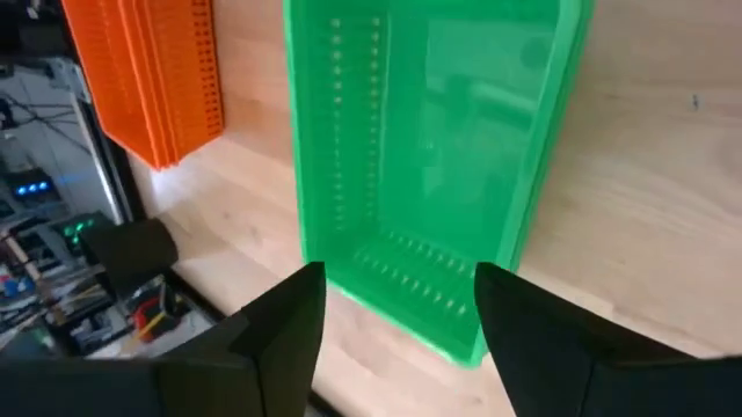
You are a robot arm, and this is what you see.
fingertips to the orange basket located at (143, 39) (inches) = 11
up/down move to align with the green basket located at (431, 79) (tool frame) (inches) = 2 up
the green basket located at (431, 79) side relative to gripper (left/right) = right
the green basket located at (431, 79) forward distance from tips along the gripper's pointing direction (inches) = 5
